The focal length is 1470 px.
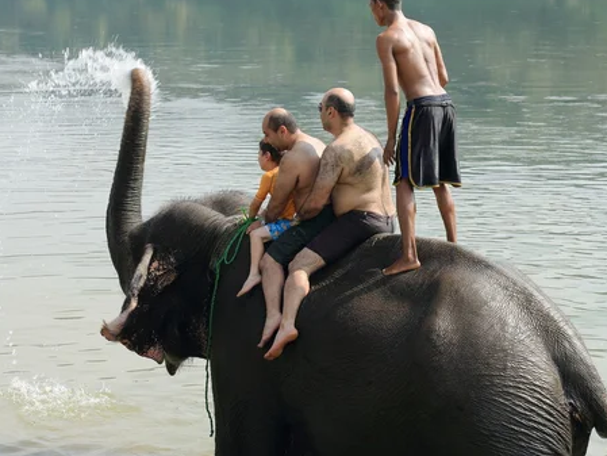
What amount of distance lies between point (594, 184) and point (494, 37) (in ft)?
84.9

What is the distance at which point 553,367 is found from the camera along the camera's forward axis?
6.95m

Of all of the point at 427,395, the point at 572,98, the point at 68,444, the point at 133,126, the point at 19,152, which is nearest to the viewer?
the point at 427,395

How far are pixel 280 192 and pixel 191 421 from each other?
2885mm

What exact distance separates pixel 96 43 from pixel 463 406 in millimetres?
39633

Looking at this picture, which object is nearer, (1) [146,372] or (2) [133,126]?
(2) [133,126]

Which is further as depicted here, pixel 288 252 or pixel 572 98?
pixel 572 98

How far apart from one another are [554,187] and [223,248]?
33.5 ft

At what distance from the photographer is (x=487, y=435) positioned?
6.89 metres

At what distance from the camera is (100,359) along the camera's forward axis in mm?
11750

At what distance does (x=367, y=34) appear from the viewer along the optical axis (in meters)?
46.6

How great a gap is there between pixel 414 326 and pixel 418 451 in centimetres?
61

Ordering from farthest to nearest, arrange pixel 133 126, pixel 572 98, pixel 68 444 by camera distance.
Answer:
pixel 572 98
pixel 68 444
pixel 133 126

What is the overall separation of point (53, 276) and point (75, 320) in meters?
1.60

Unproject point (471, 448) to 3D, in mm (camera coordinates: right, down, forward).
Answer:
(794, 1044, 6927)

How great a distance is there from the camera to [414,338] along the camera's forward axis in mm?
7113

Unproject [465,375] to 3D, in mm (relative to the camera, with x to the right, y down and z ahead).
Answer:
(770, 699, 6938)

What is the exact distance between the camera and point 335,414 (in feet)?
24.7

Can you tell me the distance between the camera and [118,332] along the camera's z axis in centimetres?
836

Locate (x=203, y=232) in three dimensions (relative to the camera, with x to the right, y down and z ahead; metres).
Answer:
(-0.57, 0.02, 8.36)

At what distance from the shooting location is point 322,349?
7.53 metres

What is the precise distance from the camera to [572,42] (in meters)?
40.4

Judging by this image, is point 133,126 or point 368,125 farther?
point 368,125
